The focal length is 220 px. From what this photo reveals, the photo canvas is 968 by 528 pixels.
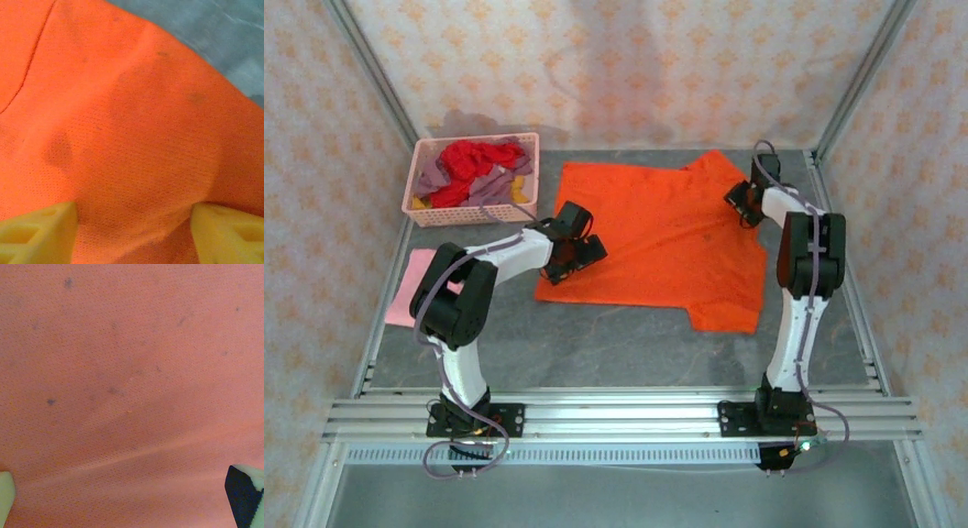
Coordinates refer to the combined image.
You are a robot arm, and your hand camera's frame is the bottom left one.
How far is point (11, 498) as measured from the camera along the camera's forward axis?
90mm

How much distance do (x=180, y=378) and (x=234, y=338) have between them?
0.125ft

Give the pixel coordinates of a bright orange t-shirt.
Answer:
(118, 374)

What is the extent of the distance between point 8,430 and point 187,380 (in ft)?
0.290

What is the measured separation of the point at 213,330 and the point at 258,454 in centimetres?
8.8

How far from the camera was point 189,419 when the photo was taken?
0.120 metres

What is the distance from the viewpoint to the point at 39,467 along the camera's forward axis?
0.095 meters

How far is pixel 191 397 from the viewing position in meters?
0.118

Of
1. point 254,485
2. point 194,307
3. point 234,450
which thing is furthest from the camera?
point 234,450

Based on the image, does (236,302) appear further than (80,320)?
Yes

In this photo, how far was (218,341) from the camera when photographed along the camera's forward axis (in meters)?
0.116

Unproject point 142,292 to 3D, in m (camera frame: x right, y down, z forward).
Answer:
(0.005, -0.046, 0.096)

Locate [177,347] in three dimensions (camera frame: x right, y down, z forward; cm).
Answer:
(2.2, -2.4, 10.8)

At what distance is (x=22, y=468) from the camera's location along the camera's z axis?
92mm

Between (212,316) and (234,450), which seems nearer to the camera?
(212,316)

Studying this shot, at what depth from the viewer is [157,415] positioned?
112 millimetres

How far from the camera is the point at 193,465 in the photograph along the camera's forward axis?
127mm

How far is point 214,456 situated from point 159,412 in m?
0.048
